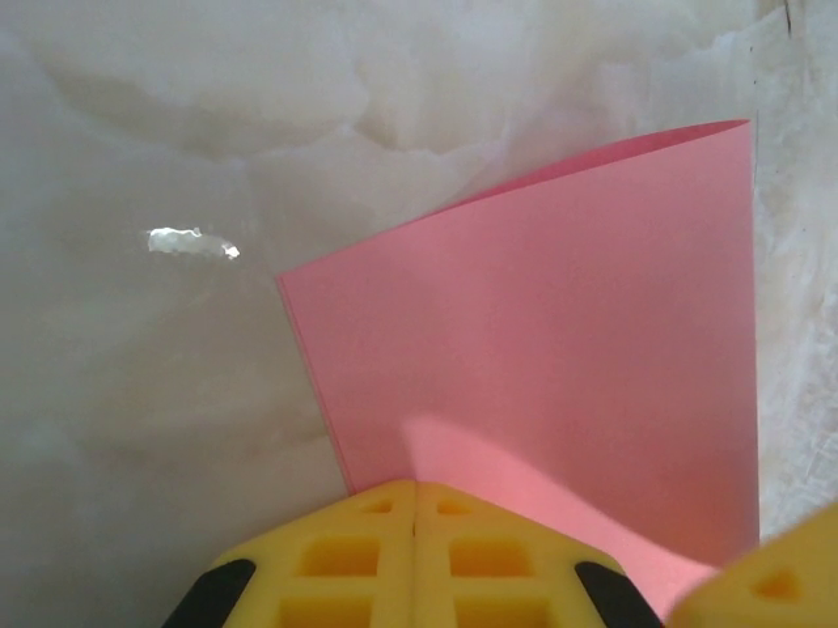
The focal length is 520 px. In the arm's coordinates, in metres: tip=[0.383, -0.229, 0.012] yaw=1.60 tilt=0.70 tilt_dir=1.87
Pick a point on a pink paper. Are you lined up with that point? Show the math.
Pink paper: at (537, 347)
Where the gripper would land, going straight down: (409, 502)
Offset right in the image: about 0.029 m
Offset up in the image: about 0.025 m
Image right, in the arm's axes = (cos(yaw), sin(yaw)) = (cos(1.60), sin(1.60)) = (-0.029, 1.000)
Image up, in the arm's axes = (-sin(yaw), cos(yaw)) = (-1.000, -0.029)
Move = offset right * image right + offset up * image up = 0.029 * (-0.029, 1.000) + 0.025 * (-1.000, -0.029) = (-0.026, 0.028) m
Goal = tip + move = (0.383, -0.229) + (-0.026, 0.028) = (0.357, -0.201) m
Distance to move = sqrt((-0.026)^2 + 0.028^2) = 0.038 m
Lined up (within 0.02 m)? 0.038 >= 0.02, so no
